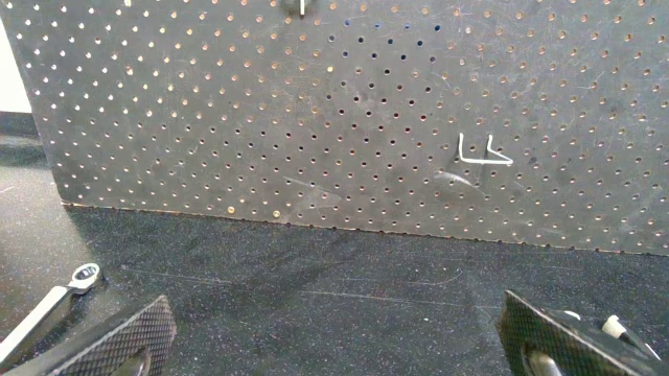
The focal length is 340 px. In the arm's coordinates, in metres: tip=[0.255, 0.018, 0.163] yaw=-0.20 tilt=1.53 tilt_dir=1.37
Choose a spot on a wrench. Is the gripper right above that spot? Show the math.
Wrench: at (87, 275)
Going straight down, the gripper lands: below the picture
Offset right in the picture ≈ -0.222 m
Offset up in the picture ≈ 0.150 m
Picture right, in the arm's axes = (cos(yaw), sin(yaw)) = (cos(-0.20), sin(-0.20)) = (0.980, -0.199)
Picture up, in the arm's axes = (-sin(yaw), cos(yaw)) = (0.199, 0.980)
Move = offset right * picture right + offset up * picture up = -0.222 * (0.980, -0.199) + 0.150 * (0.199, 0.980) = (-0.188, 0.191) m
New position = tip + move = (0.255, 0.018) + (-0.188, 0.191) = (0.067, 0.209) m
Length of the move = sqrt((-0.188)^2 + 0.191^2) = 0.268 m
Lined up (within 0.02 m)? 0.268 >= 0.02, so no
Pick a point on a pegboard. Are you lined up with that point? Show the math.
Pegboard: at (231, 109)
Going straight down, the gripper lands: below the picture
Offset right in the picture ≈ -0.111 m
Offset up in the picture ≈ 0.256 m
Picture right, in the arm's axes = (cos(yaw), sin(yaw)) = (cos(-0.20), sin(-0.20)) = (0.980, -0.199)
Picture up, in the arm's axes = (-sin(yaw), cos(yaw)) = (0.199, 0.980)
Move = offset right * picture right + offset up * picture up = -0.111 * (0.980, -0.199) + 0.256 * (0.199, 0.980) = (-0.058, 0.273) m
New position = tip + move = (0.255, 0.018) + (-0.058, 0.273) = (0.197, 0.291) m
Length of the move = sqrt((-0.058)^2 + 0.273^2) = 0.279 m
Lined up (within 0.02 m)? 0.279 >= 0.02, so no
